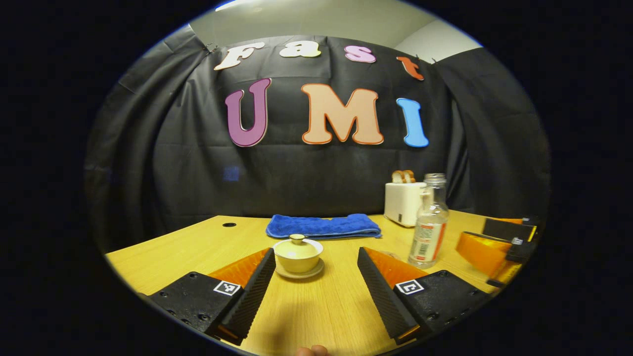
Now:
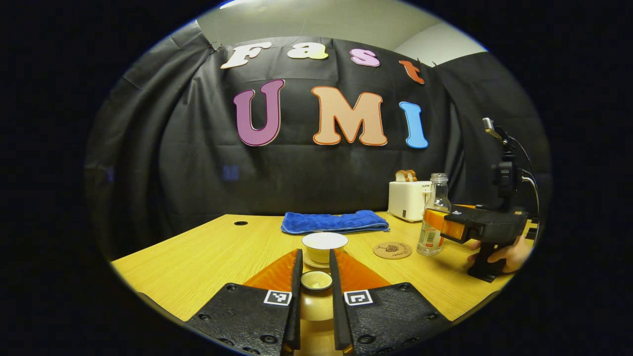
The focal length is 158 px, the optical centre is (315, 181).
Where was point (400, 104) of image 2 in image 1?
[397, 100]
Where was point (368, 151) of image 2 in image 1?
[363, 150]
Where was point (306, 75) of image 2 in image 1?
[298, 73]
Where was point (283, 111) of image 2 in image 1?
[270, 110]
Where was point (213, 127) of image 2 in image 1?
[206, 129]
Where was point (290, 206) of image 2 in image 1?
[282, 208]
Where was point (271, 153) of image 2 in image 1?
[261, 153]
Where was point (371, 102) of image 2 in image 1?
[365, 98]
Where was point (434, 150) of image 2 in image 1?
[435, 149]
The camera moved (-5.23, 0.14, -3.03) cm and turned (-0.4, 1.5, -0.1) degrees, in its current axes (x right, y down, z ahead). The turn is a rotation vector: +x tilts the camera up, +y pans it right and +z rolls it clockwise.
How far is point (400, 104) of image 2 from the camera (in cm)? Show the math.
In image 1: (397, 100)
Lens distortion: too large to triangulate
Depth by eye ≈ 62.5 cm
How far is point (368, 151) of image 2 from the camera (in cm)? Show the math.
In image 1: (363, 150)
Lens distortion: small
Without the rotation = (363, 150) rotated by (0.4, -1.5, 0.1) degrees = (359, 149)
Disparity in x = 359 − 368 = -9 px, too small to triangulate
Depth by eye ≈ 62.8 cm
